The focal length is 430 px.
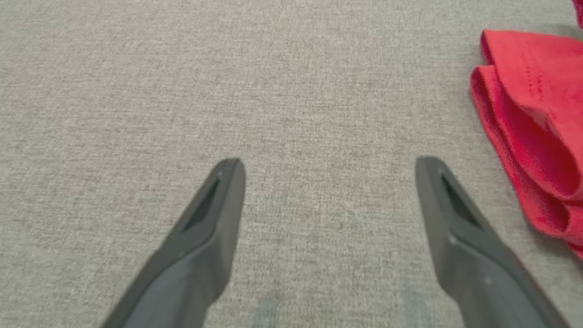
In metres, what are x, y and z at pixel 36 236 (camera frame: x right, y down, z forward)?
(-0.095, 0.027, 0.176)

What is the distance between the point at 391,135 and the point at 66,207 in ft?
0.44

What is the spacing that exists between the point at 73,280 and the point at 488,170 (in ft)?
0.52

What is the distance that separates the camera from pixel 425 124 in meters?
0.19

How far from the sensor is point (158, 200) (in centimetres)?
17.9

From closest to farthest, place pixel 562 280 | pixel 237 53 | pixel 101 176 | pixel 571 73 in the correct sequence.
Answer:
pixel 562 280, pixel 571 73, pixel 101 176, pixel 237 53

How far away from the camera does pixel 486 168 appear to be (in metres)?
0.17

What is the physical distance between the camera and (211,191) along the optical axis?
91 millimetres

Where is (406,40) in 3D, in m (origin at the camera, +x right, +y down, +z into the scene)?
(0.062, -0.067, 0.227)

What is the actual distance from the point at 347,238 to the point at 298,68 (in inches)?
3.80

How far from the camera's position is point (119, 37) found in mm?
254

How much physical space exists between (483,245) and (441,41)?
0.573 ft

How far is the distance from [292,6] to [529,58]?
0.14 m

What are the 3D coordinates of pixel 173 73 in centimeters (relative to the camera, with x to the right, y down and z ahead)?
(-6.1, -4.7, 22.6)

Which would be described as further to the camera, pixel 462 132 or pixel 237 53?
pixel 237 53

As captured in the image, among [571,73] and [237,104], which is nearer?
[571,73]

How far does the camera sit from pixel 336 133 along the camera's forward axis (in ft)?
0.62

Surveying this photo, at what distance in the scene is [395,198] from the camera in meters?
0.17

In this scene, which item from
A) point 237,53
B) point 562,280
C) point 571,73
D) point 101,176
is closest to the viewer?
point 562,280

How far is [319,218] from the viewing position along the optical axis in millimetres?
167

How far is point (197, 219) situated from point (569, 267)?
0.429ft

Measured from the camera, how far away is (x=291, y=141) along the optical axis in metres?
0.19
